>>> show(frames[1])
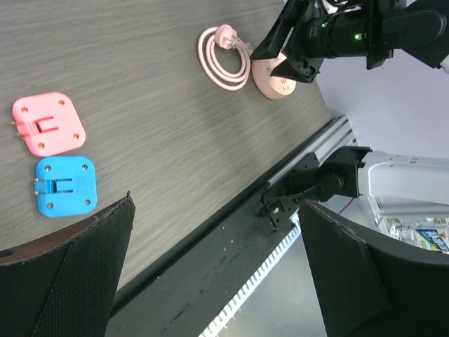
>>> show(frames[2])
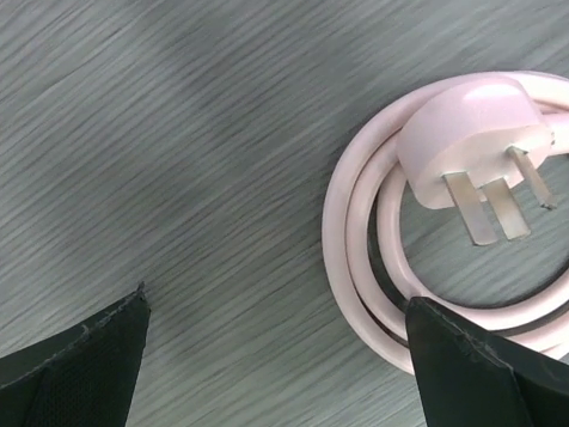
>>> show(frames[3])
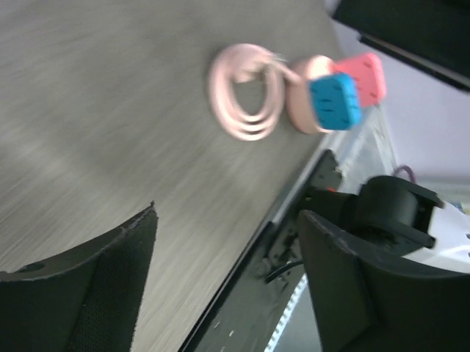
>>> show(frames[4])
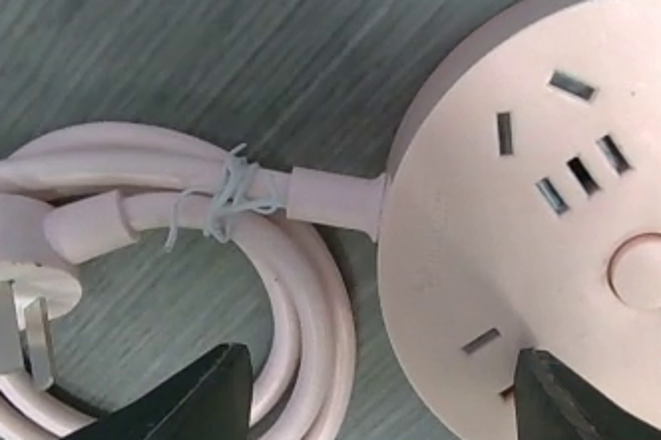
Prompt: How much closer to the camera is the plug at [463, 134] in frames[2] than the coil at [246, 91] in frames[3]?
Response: 210 mm

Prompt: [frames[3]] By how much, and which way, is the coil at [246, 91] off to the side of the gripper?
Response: 17 mm to the right

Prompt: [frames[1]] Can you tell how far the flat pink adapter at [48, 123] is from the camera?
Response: 294 mm

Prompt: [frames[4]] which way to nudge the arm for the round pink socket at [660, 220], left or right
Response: right

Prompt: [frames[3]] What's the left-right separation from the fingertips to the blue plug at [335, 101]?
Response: 125 mm to the right

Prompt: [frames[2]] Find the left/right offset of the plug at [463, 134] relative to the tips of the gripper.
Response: 44 mm to the right

